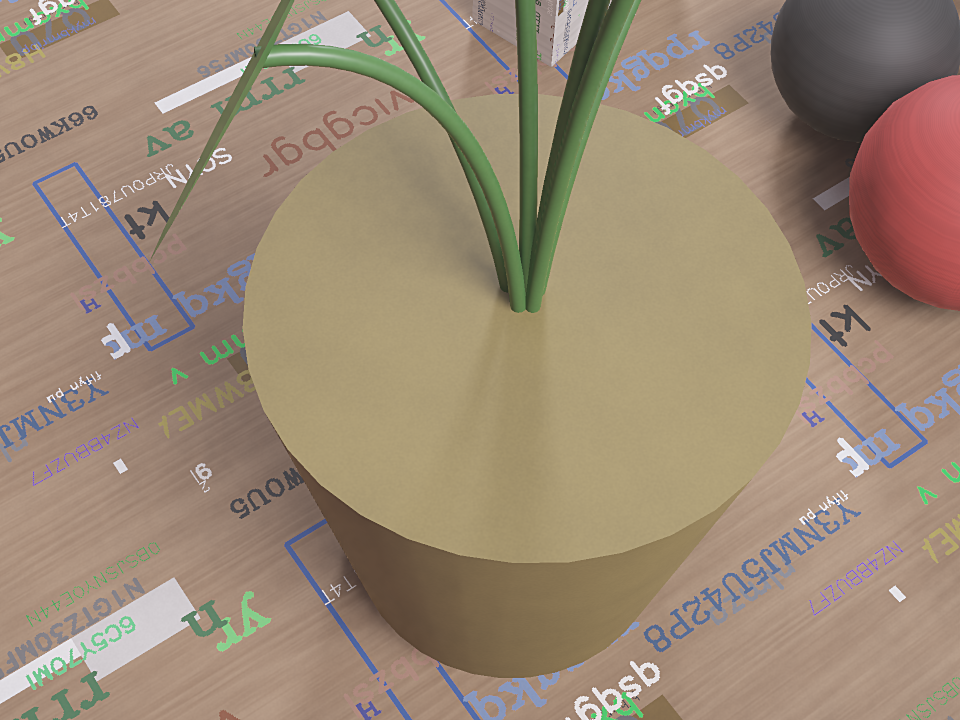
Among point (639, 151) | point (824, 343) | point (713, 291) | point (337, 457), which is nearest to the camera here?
point (337, 457)

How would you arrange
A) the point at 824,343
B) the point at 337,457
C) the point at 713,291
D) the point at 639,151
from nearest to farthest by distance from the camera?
the point at 337,457
the point at 713,291
the point at 639,151
the point at 824,343

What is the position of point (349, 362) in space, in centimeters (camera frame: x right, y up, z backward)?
(-3.1, -0.1, -35.2)

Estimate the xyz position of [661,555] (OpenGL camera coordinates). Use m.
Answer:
(0.042, -0.045, -0.347)

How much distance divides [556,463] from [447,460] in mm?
25

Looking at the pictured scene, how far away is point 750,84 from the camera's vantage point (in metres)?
0.571

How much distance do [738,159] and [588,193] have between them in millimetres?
185

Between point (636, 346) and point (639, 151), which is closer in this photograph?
point (636, 346)

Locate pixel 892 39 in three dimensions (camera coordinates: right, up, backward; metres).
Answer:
(0.139, 0.108, -0.503)

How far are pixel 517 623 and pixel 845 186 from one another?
24.5 centimetres

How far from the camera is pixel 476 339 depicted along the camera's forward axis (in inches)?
14.03

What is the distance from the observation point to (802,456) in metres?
0.483

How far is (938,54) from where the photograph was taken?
50.9 cm

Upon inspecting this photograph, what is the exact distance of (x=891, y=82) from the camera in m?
0.508

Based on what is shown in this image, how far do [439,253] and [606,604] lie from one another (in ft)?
0.319

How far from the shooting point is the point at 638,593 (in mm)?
381

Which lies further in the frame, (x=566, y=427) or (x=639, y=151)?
(x=639, y=151)

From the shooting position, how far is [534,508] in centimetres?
33.2

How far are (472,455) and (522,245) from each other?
50 mm

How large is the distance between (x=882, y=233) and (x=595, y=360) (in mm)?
169

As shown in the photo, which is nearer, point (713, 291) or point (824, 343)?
point (713, 291)

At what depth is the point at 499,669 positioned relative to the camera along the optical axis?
0.429m

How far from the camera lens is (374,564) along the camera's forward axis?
1.221 ft
